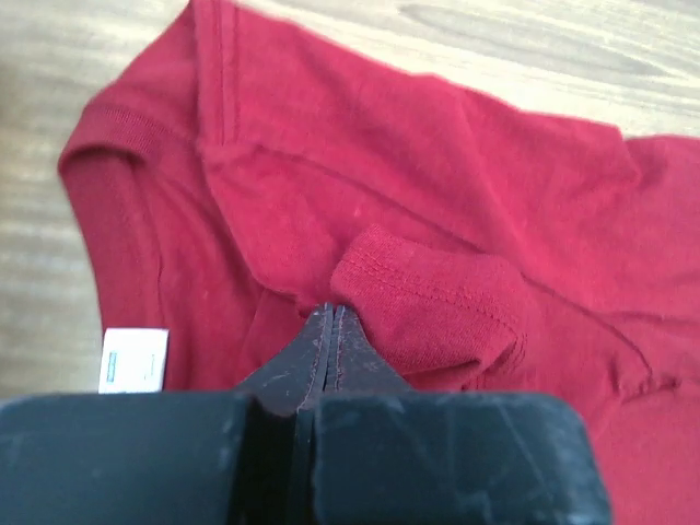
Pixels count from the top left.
1. Judging from the image, how far is the point at <377, 57> from the point at <675, 469> (mm)?
The straight-line distance between the point at <377, 57> and the point at <675, 469> is 242 millimeters.
2. I need to know if the point at <531, 213> is closer than 330 millimeters to the camera.
Yes
3. Estimate the distance from the camera to the point at <377, 57>. (Unit: mm)
The photo places the point at <377, 57> at a depth of 207 millimeters.
